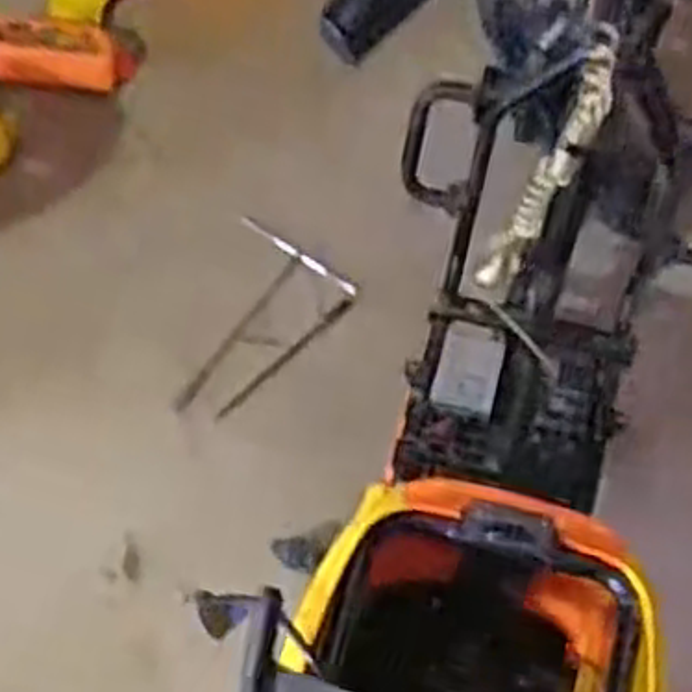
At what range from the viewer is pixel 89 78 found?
1.667 metres

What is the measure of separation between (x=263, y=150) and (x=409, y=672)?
0.767 meters

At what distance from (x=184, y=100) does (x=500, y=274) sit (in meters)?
0.829

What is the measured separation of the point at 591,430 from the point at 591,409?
0.072ft

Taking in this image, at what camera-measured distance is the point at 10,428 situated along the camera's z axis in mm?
1518

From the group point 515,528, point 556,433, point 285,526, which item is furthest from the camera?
point 285,526

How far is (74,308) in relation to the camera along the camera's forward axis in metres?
1.592

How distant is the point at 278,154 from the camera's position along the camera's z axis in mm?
1633

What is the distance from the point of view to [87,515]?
148.5cm

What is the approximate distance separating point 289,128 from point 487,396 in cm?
50.3

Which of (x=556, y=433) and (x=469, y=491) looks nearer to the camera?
(x=469, y=491)

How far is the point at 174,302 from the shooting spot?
160.2cm

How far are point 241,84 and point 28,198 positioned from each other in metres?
0.316

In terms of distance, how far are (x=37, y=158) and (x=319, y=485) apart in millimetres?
590

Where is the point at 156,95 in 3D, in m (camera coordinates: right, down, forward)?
(-0.249, -0.322, 1.664)

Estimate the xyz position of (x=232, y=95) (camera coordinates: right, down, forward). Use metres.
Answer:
(-0.149, -0.319, 1.650)

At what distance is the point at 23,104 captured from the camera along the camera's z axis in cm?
166.7

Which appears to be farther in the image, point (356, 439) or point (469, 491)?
point (356, 439)

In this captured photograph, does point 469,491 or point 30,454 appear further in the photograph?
point 30,454

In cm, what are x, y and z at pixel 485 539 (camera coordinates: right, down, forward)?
(10.3, 14.3, 90.1)

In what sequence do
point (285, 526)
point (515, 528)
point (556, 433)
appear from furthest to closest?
point (285, 526) → point (556, 433) → point (515, 528)

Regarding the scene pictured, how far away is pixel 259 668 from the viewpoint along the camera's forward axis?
30.05 inches

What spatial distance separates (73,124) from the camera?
5.467ft
